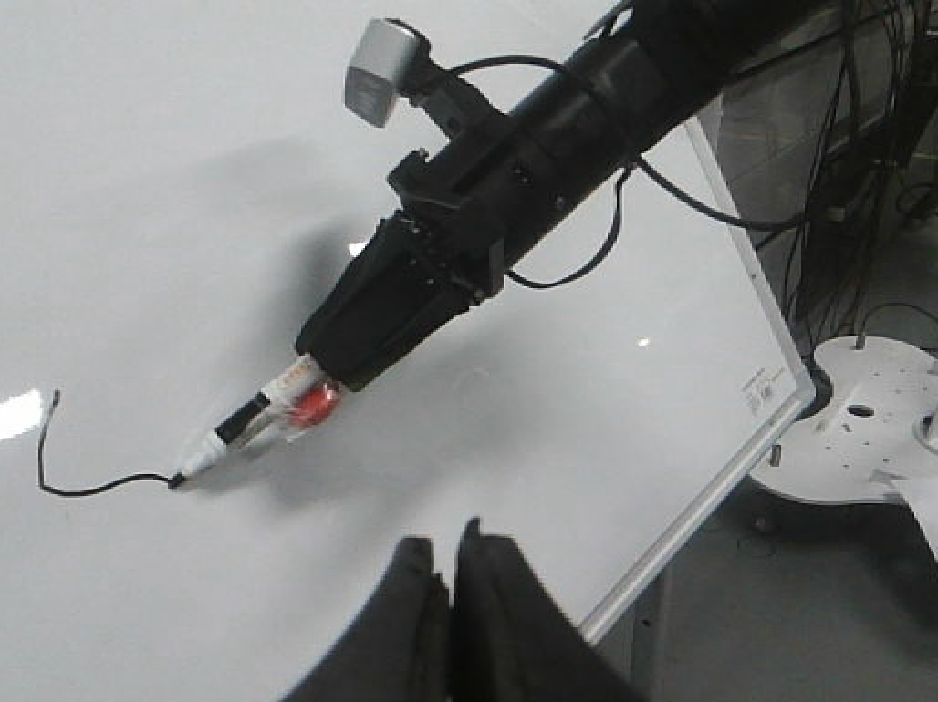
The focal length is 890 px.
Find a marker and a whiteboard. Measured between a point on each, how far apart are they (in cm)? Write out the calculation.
Marker: pixel (303, 374), depth ~ 41.5 cm
Whiteboard: pixel (128, 186), depth ~ 42.2 cm
Gap across the image ~ 12.1 cm
Depth gap = 42.2 - 41.5 = 0.7 cm
Total distance = sqrt(gap across the image**2 + depth gap**2) = sqrt(12.1**2 + 0.7**2) = 12.1 cm
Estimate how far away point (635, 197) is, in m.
0.662
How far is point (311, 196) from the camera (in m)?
0.484
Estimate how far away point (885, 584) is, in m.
1.695
